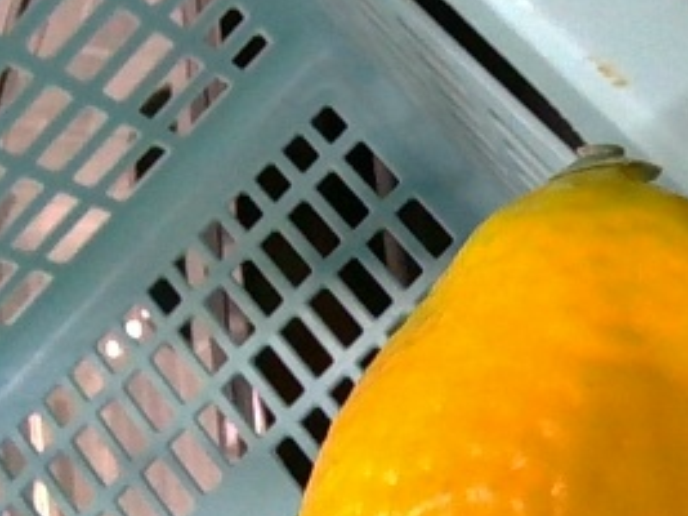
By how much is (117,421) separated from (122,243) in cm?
5.8

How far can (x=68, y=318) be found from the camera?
0.353 m

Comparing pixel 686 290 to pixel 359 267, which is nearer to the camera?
pixel 686 290

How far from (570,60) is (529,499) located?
0.056 meters

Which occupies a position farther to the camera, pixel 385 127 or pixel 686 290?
pixel 385 127

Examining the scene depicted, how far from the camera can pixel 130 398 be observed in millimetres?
342

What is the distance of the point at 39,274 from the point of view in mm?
337

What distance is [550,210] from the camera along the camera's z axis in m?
0.081

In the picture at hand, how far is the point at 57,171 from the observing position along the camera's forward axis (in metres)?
0.311

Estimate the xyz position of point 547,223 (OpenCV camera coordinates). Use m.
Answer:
(0.016, -0.003, 0.079)

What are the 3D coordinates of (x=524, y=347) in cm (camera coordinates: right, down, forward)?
(1.2, 0.6, 6.9)

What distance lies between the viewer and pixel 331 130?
33.8 centimetres

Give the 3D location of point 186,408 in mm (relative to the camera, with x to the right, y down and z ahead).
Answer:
(-49, 48, 334)

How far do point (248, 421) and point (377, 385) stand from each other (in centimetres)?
26.4

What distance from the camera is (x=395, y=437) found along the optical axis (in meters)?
0.070

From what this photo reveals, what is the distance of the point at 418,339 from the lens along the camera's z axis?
7.7cm

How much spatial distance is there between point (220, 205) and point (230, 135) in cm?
2.3

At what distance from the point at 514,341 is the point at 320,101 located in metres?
0.268

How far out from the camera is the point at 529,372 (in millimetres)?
67

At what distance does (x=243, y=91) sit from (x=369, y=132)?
0.133ft
